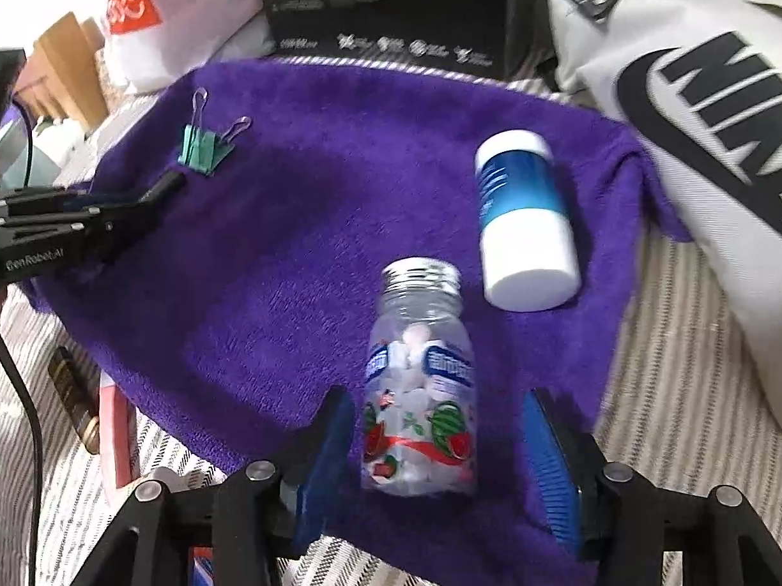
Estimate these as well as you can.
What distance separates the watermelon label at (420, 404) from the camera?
11.2 centimeters
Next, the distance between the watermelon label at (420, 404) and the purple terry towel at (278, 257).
11.2 centimeters
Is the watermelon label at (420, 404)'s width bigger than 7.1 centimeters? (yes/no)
no
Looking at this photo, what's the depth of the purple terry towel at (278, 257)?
18.0 centimeters
